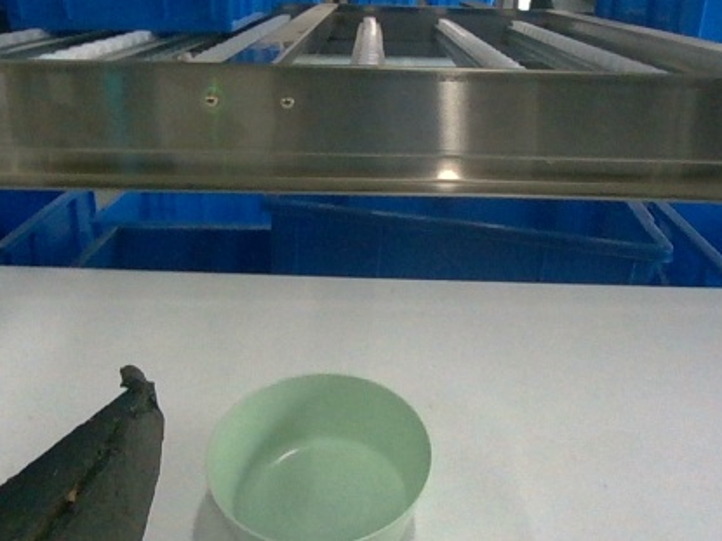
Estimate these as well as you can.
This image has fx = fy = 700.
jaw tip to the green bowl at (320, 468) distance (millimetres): 331
